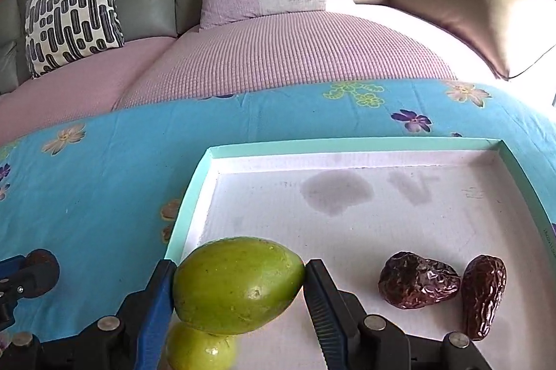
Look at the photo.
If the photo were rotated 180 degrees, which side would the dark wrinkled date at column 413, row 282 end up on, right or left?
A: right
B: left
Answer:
B
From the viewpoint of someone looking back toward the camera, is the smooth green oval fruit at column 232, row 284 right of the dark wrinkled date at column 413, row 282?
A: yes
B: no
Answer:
A
